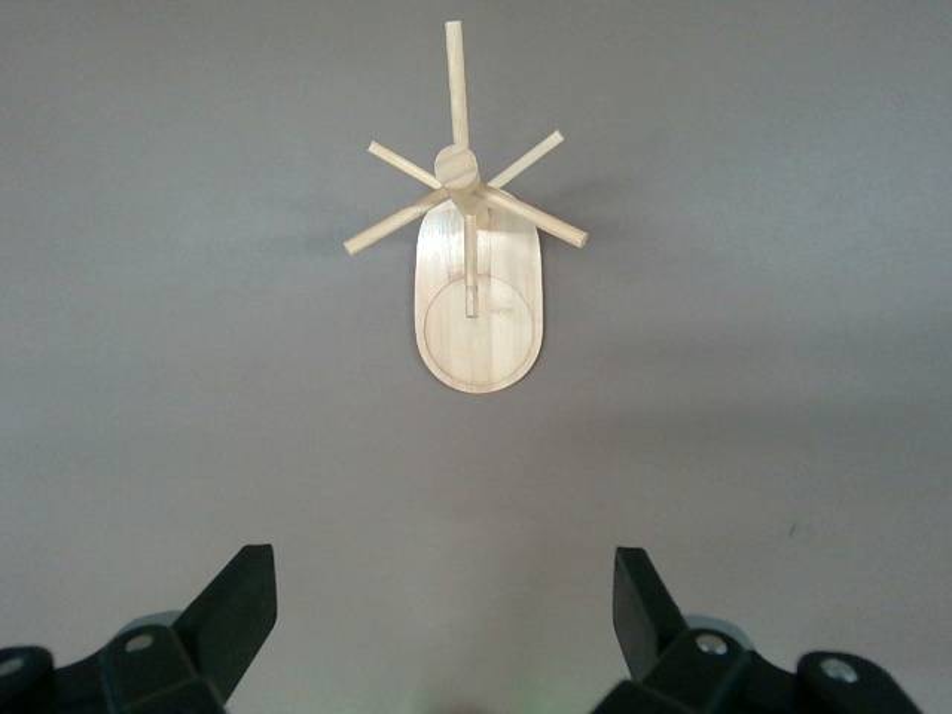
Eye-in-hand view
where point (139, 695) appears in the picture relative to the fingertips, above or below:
below
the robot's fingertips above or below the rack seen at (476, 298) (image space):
below
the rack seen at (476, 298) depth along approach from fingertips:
298 millimeters
